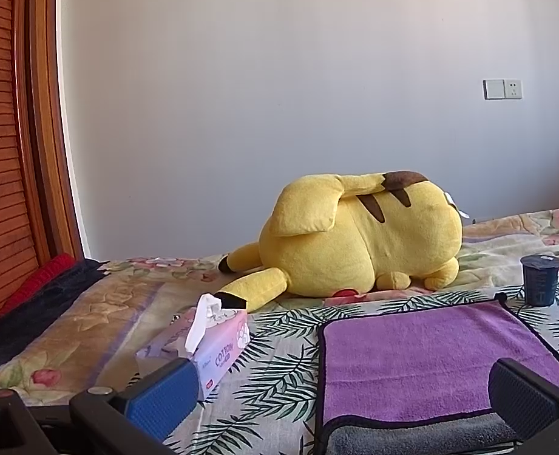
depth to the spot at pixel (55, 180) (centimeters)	172.3
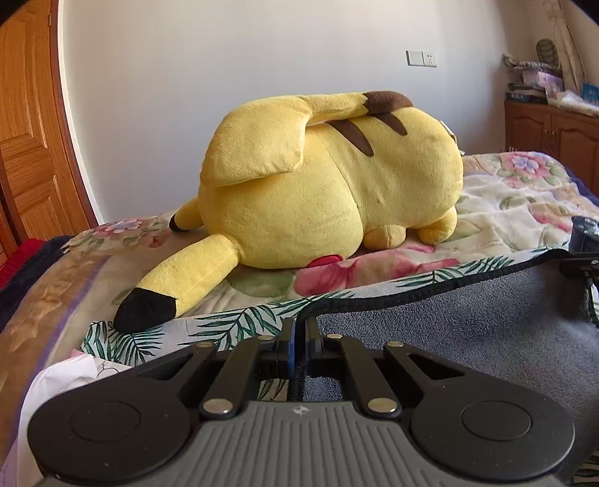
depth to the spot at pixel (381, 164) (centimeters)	31.9
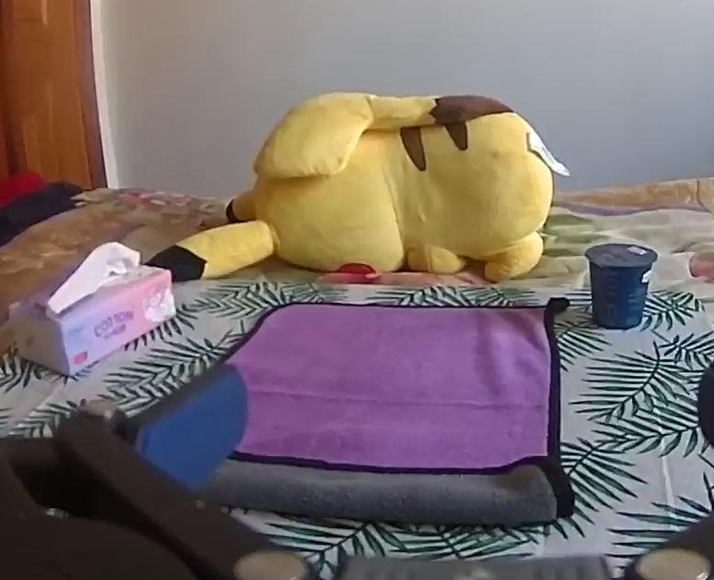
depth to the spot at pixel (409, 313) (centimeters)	64.7
